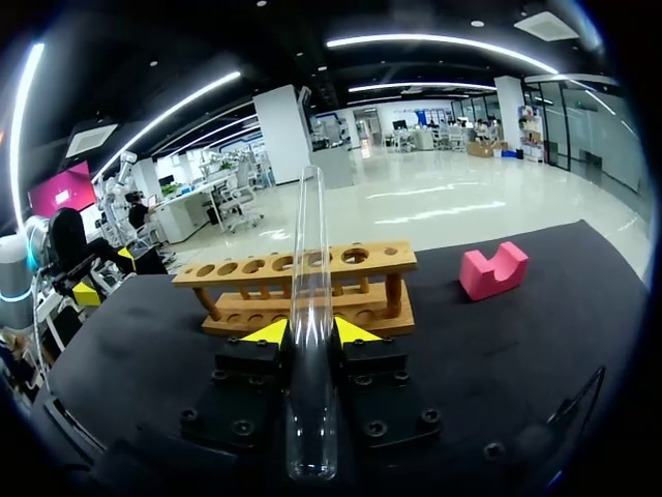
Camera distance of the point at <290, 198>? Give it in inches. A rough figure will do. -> about 153 inches
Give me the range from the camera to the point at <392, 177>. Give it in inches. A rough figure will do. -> about 144 inches
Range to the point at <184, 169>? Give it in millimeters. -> about 5280 millimeters
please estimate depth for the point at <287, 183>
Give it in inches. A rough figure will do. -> about 199 inches
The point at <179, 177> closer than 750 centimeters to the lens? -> yes
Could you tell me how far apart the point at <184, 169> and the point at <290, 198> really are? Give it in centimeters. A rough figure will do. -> about 389 centimeters
